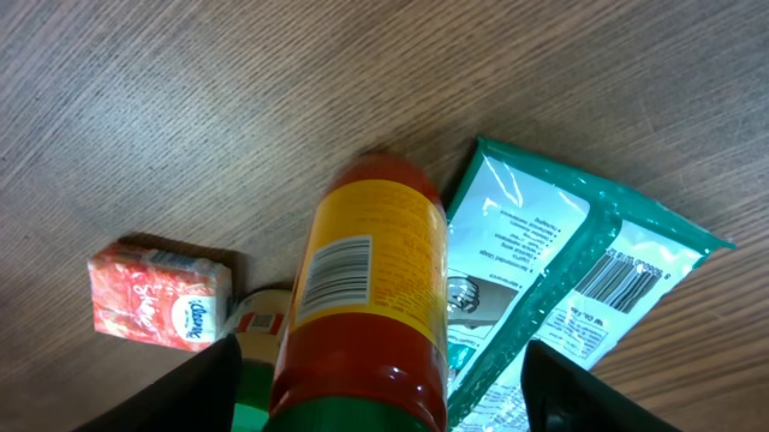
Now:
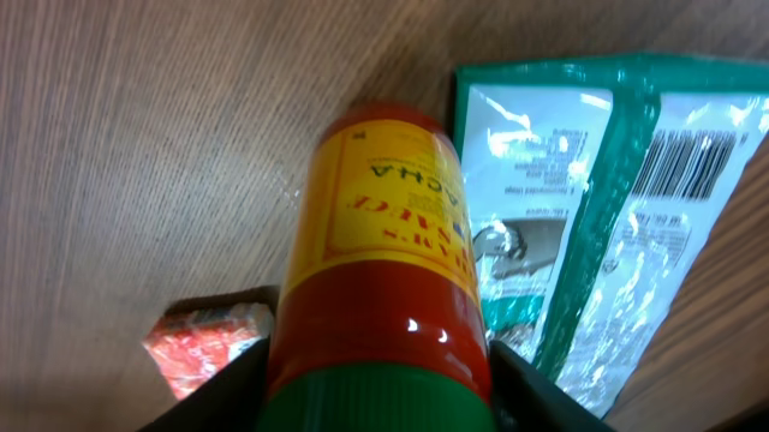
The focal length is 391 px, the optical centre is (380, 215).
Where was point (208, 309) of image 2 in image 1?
[169, 252]
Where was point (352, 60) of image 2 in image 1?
[415, 92]
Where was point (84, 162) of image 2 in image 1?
[115, 65]
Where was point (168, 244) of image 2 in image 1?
[160, 175]
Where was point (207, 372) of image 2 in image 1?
[141, 313]
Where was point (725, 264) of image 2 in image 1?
[618, 371]
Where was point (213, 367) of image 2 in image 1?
[150, 311]
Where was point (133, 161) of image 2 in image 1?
[168, 86]
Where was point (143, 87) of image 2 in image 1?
[216, 26]
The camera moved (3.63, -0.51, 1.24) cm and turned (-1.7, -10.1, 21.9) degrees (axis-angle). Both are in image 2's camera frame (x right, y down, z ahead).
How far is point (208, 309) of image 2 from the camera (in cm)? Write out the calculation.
Same point in image 1: (169, 252)
Lens distortion: small
Without the rotation = (169, 252) rotated by (1.7, 10.1, -21.9) degrees = (274, 296)
Shift in x = 274 - 208 = 66 px
Pixels from centre = 274 - 380 = -106 px
Depth = (focal length * move right - pixels from centre * move ahead) / shift = (391 * 3.63 - (-106) * 1.24) / 66 = (1419.33 - (-131.44)) / 66 = 1550.77 / 66 = 23.5 cm
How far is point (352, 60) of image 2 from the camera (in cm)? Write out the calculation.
Same point in image 1: (415, 92)
Lens distortion: small
Without the rotation = (415, 92) rotated by (1.7, 10.1, -21.9) degrees = (432, 59)
Shift in x = 432 - 352 = 80 px
Pixels from centre = 432 - 380 = 52 px
Depth = (focal length * move right - pixels from centre * move ahead) / shift = (391 * 3.63 - 52 * 1.24) / 80 = (1419.33 - 64.48) / 80 = 1354.85 / 80 = 16.9 cm
